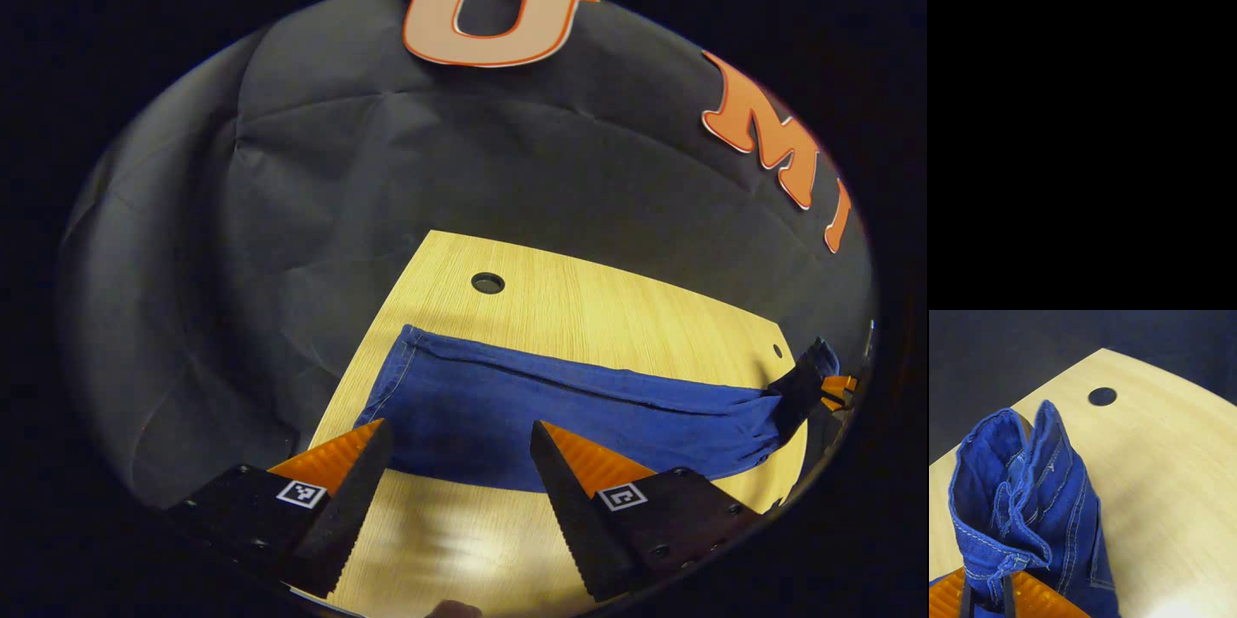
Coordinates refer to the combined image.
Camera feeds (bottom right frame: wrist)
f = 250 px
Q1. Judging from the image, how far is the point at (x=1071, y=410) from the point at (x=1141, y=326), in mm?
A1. Straight line: 332 mm.

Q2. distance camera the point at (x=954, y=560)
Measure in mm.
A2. Somewhere near 296 mm.

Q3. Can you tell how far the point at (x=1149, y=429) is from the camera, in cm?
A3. 37.9 cm.

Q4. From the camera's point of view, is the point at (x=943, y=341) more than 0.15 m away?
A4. yes

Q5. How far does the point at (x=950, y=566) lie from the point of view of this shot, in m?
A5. I'd estimate 0.291 m.

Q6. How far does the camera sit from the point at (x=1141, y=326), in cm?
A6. Looks like 51.2 cm.

